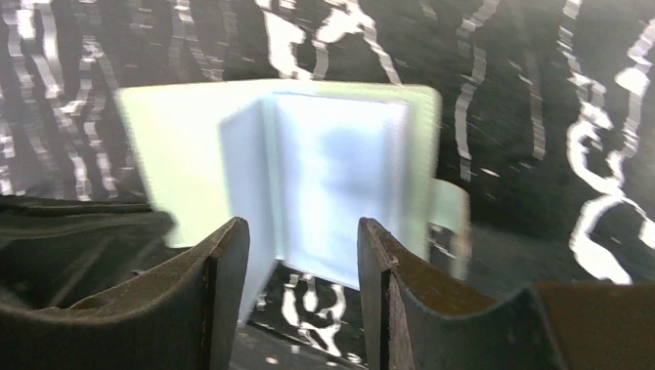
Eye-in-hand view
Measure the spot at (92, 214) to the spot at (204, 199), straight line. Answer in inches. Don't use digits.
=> two inches
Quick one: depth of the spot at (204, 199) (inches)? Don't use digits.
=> nine inches
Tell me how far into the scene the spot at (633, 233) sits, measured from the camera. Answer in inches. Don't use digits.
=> six inches
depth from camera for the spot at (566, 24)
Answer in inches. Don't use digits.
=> six inches
